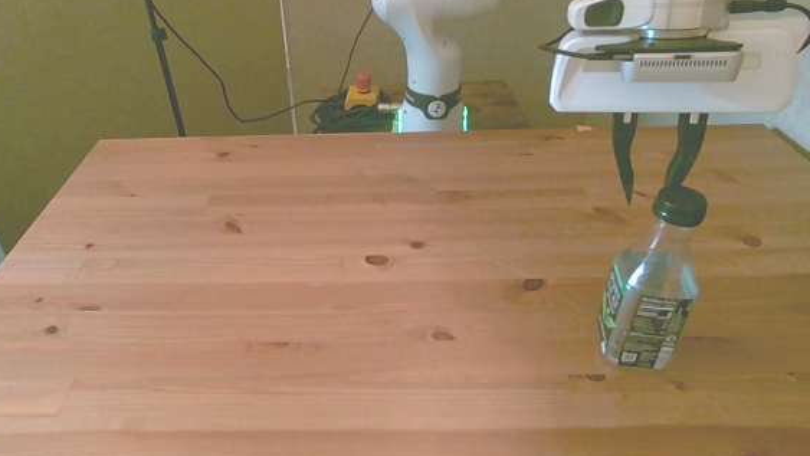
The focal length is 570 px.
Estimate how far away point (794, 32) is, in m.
0.467
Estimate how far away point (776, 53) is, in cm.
47.5
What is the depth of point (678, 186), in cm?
54.7
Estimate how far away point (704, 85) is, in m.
0.501
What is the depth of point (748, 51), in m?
0.483
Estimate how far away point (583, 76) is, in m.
0.530
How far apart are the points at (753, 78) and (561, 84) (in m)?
0.154
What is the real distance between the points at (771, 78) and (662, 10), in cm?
11.5
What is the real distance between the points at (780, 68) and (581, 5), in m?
0.171
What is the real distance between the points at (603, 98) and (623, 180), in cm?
8.9
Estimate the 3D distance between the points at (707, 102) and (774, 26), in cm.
7.6
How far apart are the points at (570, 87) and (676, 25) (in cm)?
10.0
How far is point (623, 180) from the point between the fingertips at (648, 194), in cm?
3.3
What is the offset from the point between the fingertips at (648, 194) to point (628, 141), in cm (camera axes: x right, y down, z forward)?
-3.2, -5.2, -2.4
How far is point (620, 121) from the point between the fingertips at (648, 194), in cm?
8.7
